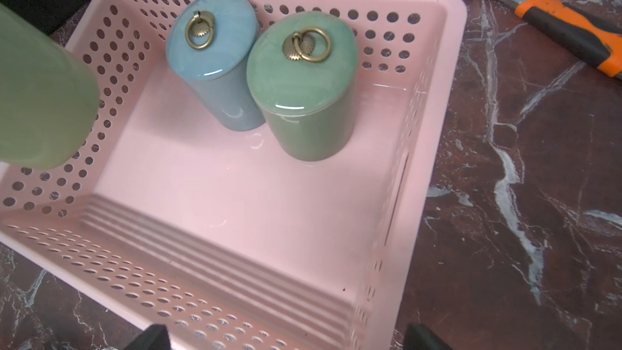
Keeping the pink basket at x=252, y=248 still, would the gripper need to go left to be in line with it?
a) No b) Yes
b
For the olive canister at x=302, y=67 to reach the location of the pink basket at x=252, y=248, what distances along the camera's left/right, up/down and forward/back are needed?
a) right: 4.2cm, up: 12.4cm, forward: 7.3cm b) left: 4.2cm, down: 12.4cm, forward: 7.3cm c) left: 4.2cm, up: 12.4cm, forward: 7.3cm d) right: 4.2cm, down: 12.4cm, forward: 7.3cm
b
